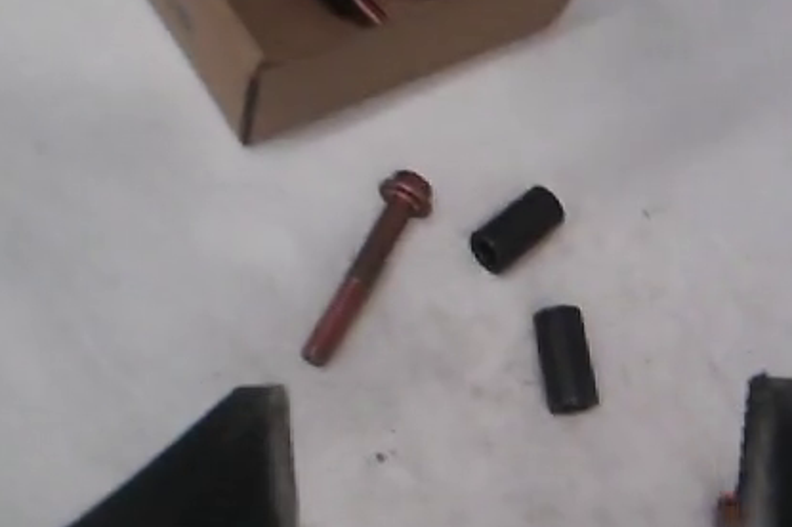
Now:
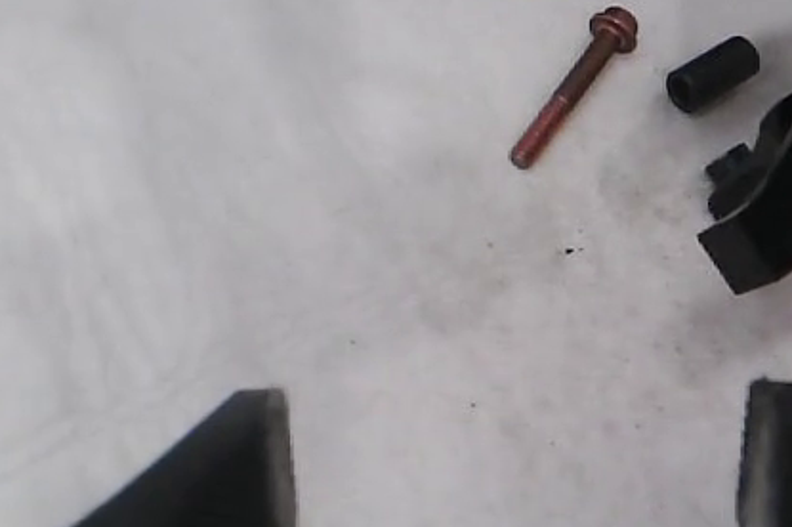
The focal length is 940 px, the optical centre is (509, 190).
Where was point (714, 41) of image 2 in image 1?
[513, 194]
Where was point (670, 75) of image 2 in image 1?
[473, 236]
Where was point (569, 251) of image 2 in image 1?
[381, 457]
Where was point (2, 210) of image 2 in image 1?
out of view
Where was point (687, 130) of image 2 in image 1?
[498, 293]
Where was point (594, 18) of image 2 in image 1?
[383, 184]
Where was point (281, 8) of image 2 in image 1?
[5, 220]
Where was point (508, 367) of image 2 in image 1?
out of view
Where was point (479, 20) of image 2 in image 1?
[253, 201]
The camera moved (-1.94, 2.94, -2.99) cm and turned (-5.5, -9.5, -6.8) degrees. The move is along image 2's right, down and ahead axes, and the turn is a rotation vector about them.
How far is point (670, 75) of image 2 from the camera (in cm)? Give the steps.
Match in image 1: (473, 236)
Lens distortion: small
Without the rotation = (473, 236) rotated by (5.5, 9.5, 6.8) degrees = (629, 150)
Parallax in y = 150 − 75 = 75 px
Pixels from centre = 150 − 190 = -40 px
Depth = (focal length × move down − pixels from centre × move ahead) ÷ parallax = (940 × 2.94 − (-40) × (-2.99)) ÷ 75 = (2763.6 − 119.6) ÷ 75 = 2644 ÷ 75 = 35.3 cm
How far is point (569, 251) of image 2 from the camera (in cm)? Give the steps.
Match in image 1: (381, 457)
Lens distortion: small
Without the rotation = (381, 457) rotated by (5.5, 9.5, 6.8) degrees = (514, 352)
Parallax in y = 352 − 251 = 101 px
Pixels from centre = 352 − 190 = 162 px
Depth = (focal length × move down − pixels from centre × move ahead) ÷ parallax = (940 × 2.94 − 162 × (-2.99)) ÷ 101 = (2763.6 − (-484.38)) ÷ 101 = 3247.98 ÷ 101 = 32.2 cm
